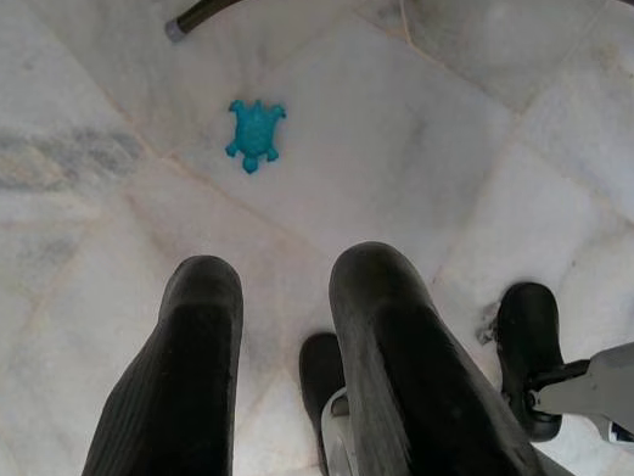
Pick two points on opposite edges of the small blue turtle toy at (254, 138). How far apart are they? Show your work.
True size ≈ 9.2 cm
Edge pixels: (250, 173), (259, 99)
Apparent size = √((259 − 250)² + (173 − 99)²) = 75 px
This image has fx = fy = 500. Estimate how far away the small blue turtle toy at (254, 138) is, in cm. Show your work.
Depth = focal length × true size ÷ apparent size = 500 × 9.2 ÷ 75 = 61.3 cm
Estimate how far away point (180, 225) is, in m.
0.64
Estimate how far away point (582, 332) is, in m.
0.62
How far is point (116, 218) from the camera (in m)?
0.64
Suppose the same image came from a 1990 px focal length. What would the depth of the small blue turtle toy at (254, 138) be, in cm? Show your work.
Depth = focal length × true size ÷ apparent size = 1990 × 9.2 ÷ 75 = 244.1 cm
